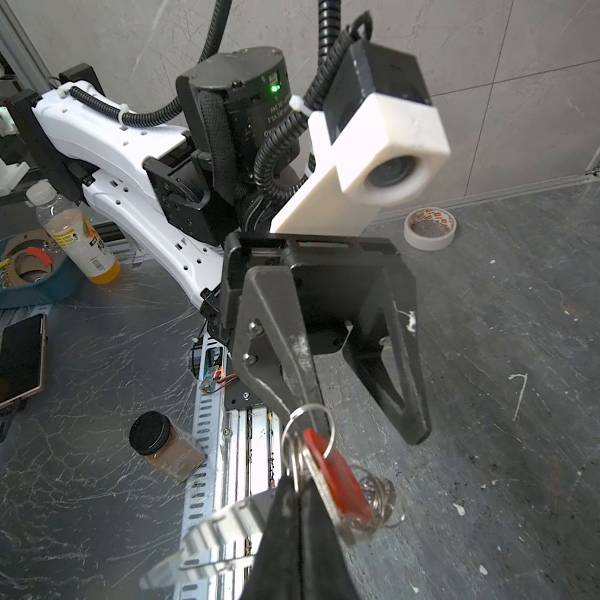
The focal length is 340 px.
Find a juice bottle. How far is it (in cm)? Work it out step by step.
Position in the image: (60, 217)
Edge pixels: (59, 244), (87, 220)
Size in the image = √((87 − 59)² + (244 − 220)²) = 37 px
Real size ≈ 6.3 cm
Depth = focal length × real size / size in the image = 340 × 6.3 / 37 = 57.9 cm
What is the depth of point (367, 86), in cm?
11.2
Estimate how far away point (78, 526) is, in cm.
42.7
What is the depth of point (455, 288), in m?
0.56
